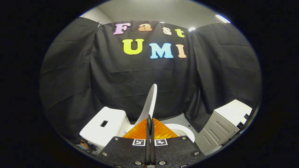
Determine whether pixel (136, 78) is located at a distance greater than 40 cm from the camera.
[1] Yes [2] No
1
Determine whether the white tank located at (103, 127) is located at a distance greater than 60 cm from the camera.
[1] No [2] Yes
1
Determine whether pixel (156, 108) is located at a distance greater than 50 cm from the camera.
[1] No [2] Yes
2
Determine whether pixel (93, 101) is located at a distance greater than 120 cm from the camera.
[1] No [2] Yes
1
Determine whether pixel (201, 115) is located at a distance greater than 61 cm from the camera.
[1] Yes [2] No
1
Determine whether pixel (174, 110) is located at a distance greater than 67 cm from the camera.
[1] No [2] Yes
2
